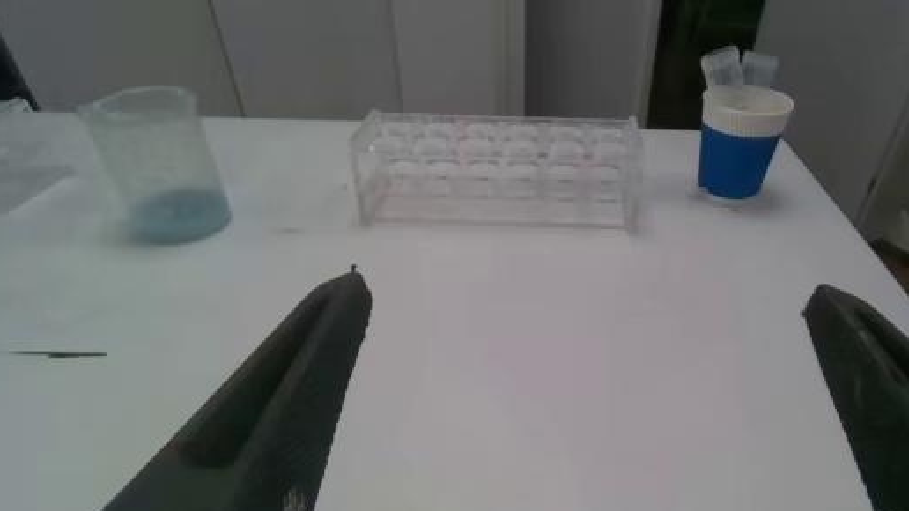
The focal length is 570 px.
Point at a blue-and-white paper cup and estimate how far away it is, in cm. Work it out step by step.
Location: (746, 115)
Edges: (742, 197), (749, 85)
Size in the image = sqrt((749 - 742)^2 + (197 - 85)^2) = 112 px
Physical size: about 9.8 cm
Distance from the camera = focal length * physical size / size in the image = 570 * 9.8 / 112 = 49.9 cm
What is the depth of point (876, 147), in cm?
147.0
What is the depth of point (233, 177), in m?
0.562
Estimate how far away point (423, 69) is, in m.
1.261
